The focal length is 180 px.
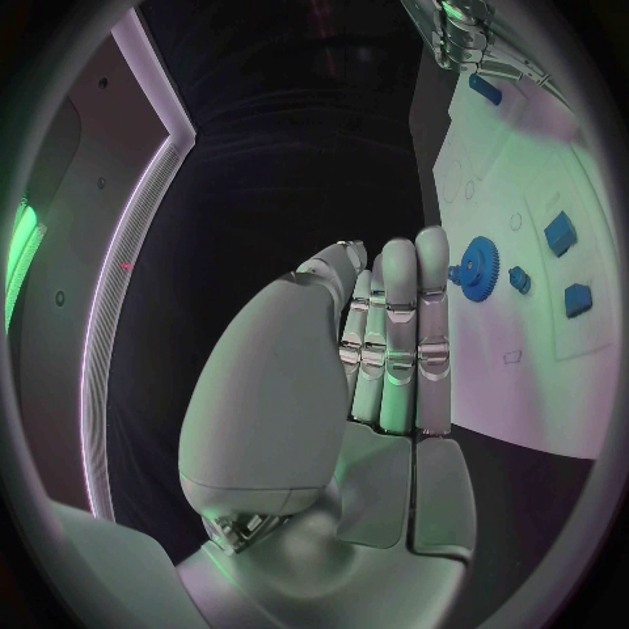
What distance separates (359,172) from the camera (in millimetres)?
703

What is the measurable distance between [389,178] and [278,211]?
1.720ft

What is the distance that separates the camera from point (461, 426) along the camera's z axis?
14.5cm

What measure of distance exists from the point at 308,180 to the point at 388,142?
1.539 feet

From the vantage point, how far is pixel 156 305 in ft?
2.457

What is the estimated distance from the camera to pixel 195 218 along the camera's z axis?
814 millimetres

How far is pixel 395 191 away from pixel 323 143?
438 millimetres

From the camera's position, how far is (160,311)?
73.9 centimetres

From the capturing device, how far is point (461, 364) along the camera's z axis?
0.172m

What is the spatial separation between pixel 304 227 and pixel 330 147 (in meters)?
0.422

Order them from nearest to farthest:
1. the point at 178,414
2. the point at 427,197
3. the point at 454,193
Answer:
the point at 454,193
the point at 427,197
the point at 178,414

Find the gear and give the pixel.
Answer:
(475, 269)

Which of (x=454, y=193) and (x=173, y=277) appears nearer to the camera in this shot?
(x=454, y=193)

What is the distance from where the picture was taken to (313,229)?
687mm

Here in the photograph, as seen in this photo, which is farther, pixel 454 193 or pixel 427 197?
pixel 427 197

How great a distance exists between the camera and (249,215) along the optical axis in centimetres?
75.3

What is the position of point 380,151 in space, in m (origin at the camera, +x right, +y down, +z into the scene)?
(0.326, -0.658, 0.705)

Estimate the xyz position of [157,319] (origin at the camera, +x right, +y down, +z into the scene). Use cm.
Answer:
(-86.2, 1.9, 73.3)
